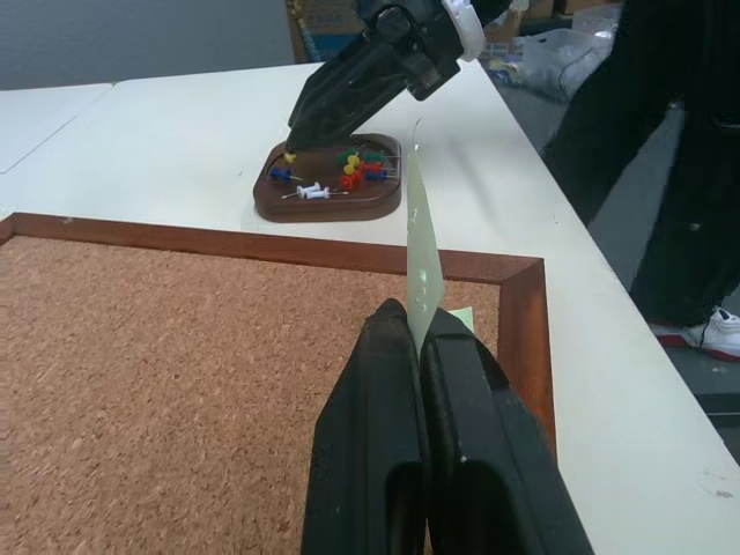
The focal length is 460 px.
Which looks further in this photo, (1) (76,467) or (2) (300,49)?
(2) (300,49)

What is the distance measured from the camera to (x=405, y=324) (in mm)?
83

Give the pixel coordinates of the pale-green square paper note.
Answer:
(421, 243)

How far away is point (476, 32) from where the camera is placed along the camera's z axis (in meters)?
0.225

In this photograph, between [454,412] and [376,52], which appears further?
[376,52]

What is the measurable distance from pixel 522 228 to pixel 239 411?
16.4cm

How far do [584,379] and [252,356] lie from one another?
121 mm

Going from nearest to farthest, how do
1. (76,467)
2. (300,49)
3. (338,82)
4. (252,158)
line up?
(76,467)
(338,82)
(252,158)
(300,49)

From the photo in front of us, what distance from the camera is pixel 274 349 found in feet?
0.564

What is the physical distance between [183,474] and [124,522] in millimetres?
19

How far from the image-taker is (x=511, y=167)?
0.286 meters

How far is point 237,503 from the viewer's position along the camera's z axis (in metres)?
0.129

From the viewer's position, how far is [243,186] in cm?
29.7

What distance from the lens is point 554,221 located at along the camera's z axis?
0.784ft

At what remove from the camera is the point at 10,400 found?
161 mm

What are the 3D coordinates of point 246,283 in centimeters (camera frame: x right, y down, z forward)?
(-5.5, 0.2, 20.2)

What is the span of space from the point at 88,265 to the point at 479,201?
8.14 inches

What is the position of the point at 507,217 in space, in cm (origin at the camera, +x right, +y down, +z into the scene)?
(7.3, -3.3, 24.5)
